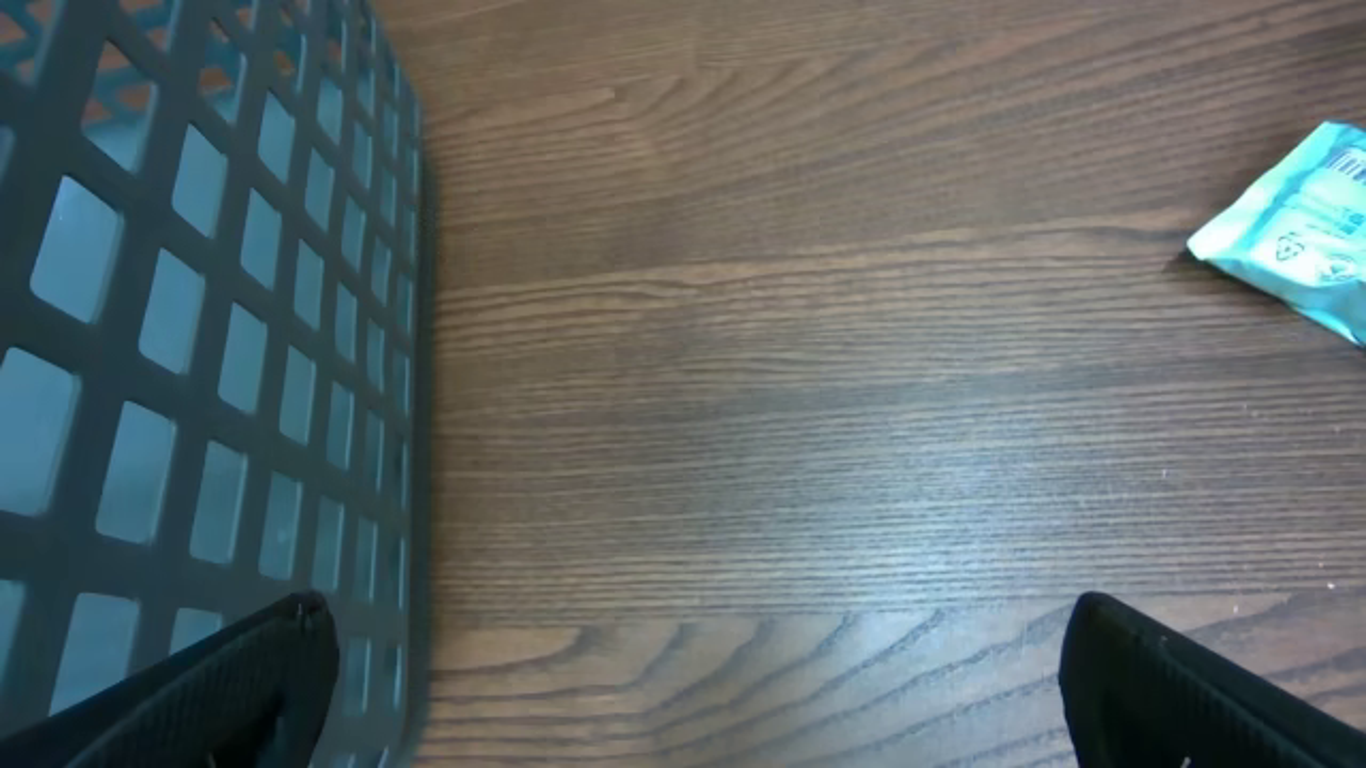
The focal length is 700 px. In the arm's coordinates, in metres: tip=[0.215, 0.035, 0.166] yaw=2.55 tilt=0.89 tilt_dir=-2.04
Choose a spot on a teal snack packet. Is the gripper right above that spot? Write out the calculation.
Teal snack packet: at (1283, 242)
Spot straight below the gripper: (750, 673)
Error right in the picture ≈ 0.214 m
Error up in the picture ≈ 0.156 m
Picture right, in the arm's axes = (cos(yaw), sin(yaw)) = (cos(2.55), sin(2.55)) = (-0.830, 0.558)
Picture up, in the arm's axes = (-sin(yaw), cos(yaw)) = (-0.558, -0.830)
Move = error right × picture right + error up × picture up = 0.214 × (-0.830, 0.558) + 0.156 × (-0.558, -0.830) = (-0.265, -0.010) m
Goal = tip + move = (0.215, 0.035) + (-0.265, -0.010) = (-0.050, 0.025) m
Length of the move = √((-0.265)² + (-0.010)²) = 0.265 m
Lined up (within 0.02 m)? 0.265 ≥ 0.02, so no
